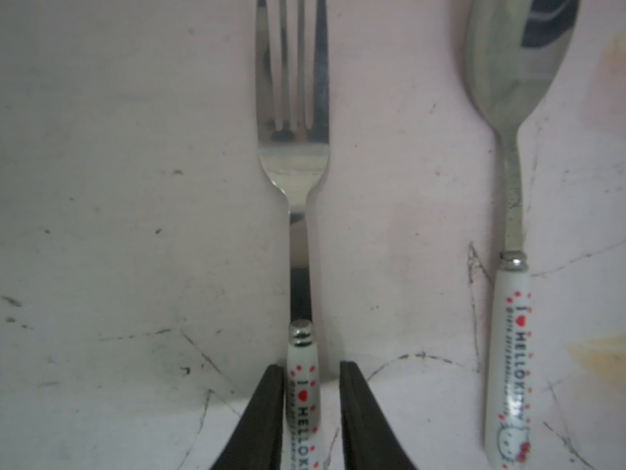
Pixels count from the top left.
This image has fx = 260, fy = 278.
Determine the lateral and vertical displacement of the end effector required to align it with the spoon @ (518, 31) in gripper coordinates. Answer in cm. Go 6.1 centimetres right and 10.2 centimetres up.
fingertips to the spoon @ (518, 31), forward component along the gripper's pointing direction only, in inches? It's 1.2 inches.
